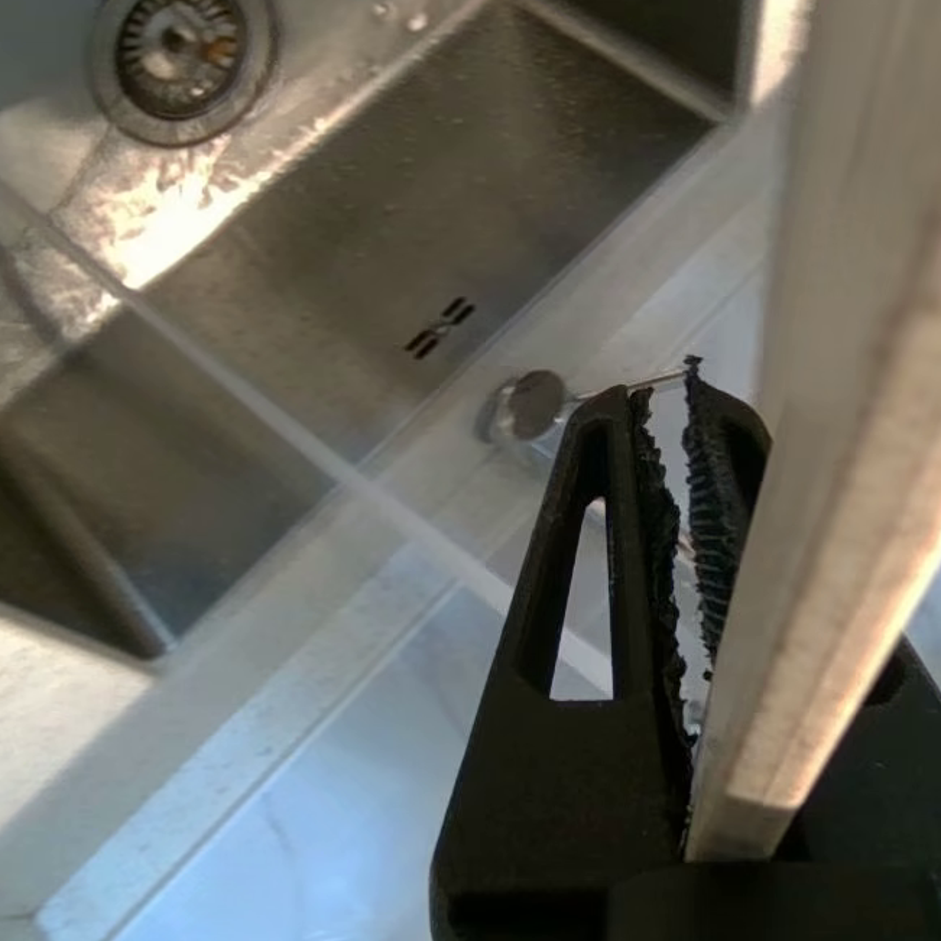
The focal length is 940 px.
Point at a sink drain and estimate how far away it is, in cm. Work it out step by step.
Location: (182, 46)
Edge pixels: (91, 46), (272, 46)
Size in the image = 272 - 91 = 181 px
Real size ≈ 10.5 cm
Depth = focal length · real size / size in the image = 940 · 10.5 / 181 = 54.5 cm
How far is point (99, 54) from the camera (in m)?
0.482
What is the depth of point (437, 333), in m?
0.582
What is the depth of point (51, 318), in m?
0.555
